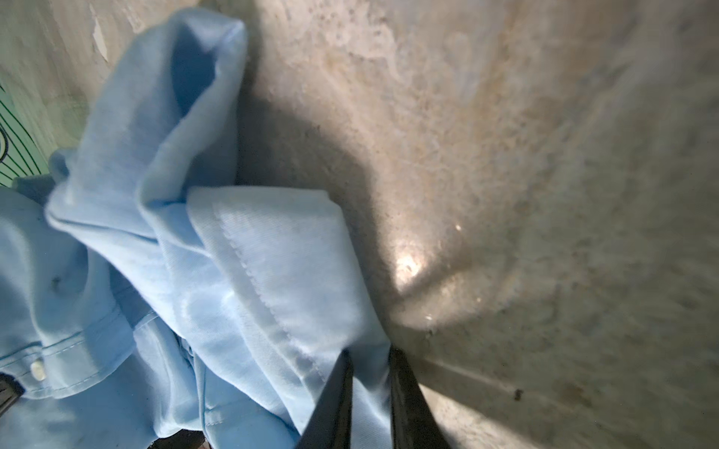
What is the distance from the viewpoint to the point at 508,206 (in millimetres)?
55

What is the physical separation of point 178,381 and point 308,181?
0.558 feet

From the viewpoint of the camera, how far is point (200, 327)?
0.11 meters

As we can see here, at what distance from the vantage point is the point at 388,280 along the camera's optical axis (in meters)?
0.08

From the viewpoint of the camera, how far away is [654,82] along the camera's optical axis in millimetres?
38

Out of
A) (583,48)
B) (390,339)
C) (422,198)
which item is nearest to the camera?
(583,48)

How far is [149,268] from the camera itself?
95 mm

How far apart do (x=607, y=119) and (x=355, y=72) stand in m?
0.05

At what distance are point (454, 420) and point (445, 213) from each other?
73 millimetres

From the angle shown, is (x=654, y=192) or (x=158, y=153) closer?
(x=654, y=192)

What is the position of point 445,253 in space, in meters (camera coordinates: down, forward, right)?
(0.008, 0.067, 0.020)

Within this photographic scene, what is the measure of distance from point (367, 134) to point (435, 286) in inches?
1.73

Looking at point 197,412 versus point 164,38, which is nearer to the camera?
point 164,38

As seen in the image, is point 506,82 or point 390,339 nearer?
point 506,82

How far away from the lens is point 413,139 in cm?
6.1

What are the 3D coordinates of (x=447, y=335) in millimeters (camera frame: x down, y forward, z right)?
(33, 77, 24)

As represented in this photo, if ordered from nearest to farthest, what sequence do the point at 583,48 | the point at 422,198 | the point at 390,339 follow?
the point at 583,48 < the point at 422,198 < the point at 390,339

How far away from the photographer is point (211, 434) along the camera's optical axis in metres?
0.15

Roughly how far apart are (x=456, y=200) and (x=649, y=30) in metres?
0.04

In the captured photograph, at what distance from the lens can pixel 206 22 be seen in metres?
0.07

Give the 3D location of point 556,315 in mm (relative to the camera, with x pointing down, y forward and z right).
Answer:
(20, 58, 43)

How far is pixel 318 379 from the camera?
99 mm

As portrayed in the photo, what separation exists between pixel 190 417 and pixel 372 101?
22.0 cm
